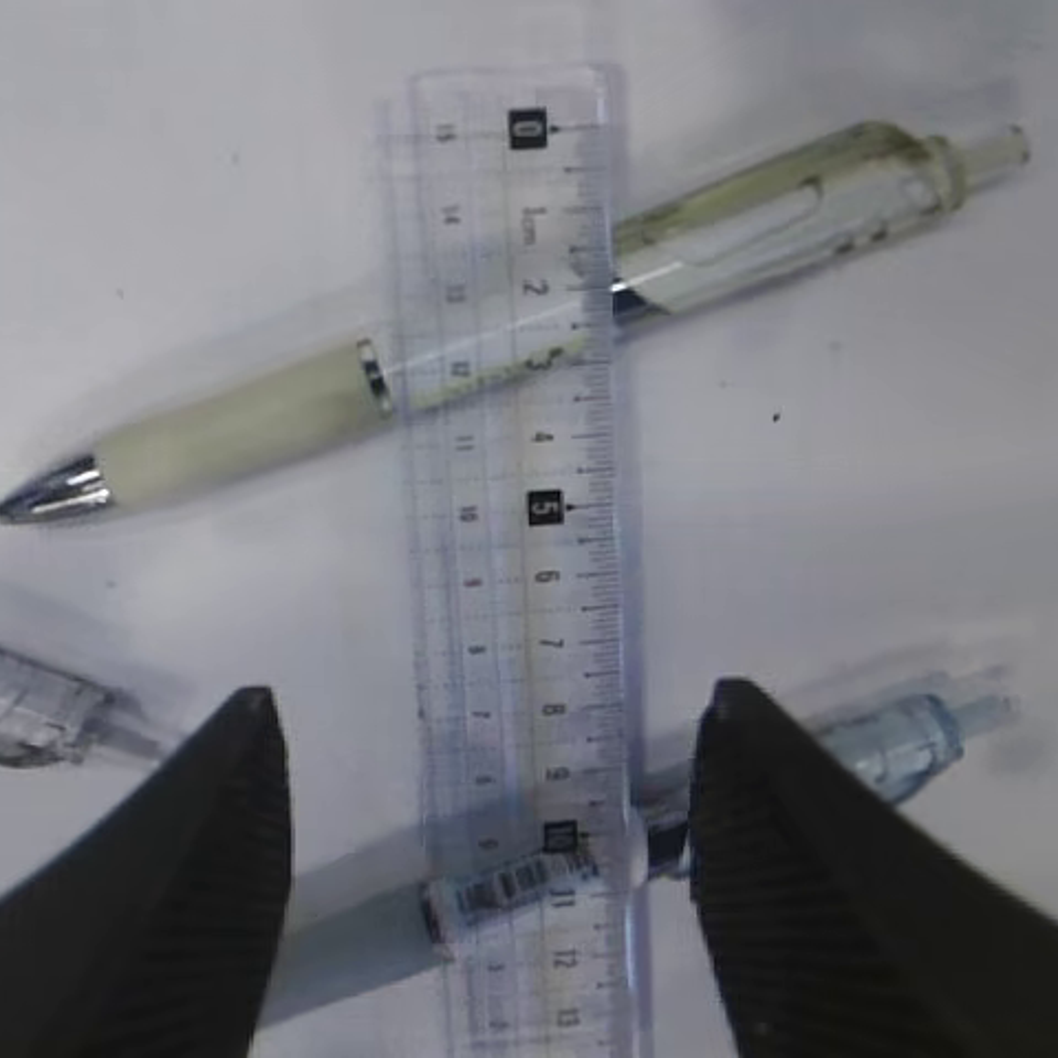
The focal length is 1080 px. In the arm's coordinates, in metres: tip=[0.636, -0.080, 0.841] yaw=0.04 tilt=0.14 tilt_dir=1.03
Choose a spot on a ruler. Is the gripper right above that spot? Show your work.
Ruler: pixel (521, 554)
Spot straight below the gripper: (460, 569)
Offset right in the picture ≈ 0.009 m
Offset up in the picture ≈ 0.002 m
Picture right, in the arm's axes = (cos(yaw), sin(yaw)) = (cos(0.04), sin(0.04)) = (0.999, 0.040)
Picture up, in the arm's axes = (-sin(yaw), cos(yaw)) = (-0.040, 0.999)
Move = offset right × picture right + offset up × picture up = 0.009 × (0.999, 0.040) + 0.002 × (-0.040, 0.999) = (0.009, 0.002) m
Goal = tip + move = (0.636, -0.080) + (0.009, 0.002) = (0.645, -0.078) m
Length of the move = √(0.009² + 0.002²) = 0.009 m
Lined up (within 0.02 m)? 0.009 < 0.02, so yes
